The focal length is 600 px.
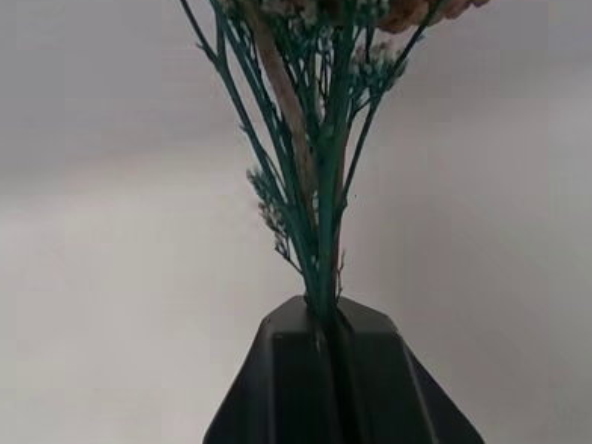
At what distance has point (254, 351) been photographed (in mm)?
79

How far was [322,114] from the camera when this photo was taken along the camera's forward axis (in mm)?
95

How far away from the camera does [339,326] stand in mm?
83

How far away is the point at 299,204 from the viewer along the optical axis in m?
0.095

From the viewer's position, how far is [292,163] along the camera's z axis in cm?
9.6

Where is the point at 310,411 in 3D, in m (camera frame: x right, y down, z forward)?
(0.002, 0.022, 0.068)

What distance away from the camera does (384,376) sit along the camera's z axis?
0.073 metres

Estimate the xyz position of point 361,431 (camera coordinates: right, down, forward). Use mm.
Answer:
(7, 24, 66)

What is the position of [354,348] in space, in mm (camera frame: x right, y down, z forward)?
(8, 16, 77)

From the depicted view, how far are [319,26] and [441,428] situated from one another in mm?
60

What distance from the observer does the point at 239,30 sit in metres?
0.096

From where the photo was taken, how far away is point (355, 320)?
3.31 inches

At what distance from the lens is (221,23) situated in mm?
99
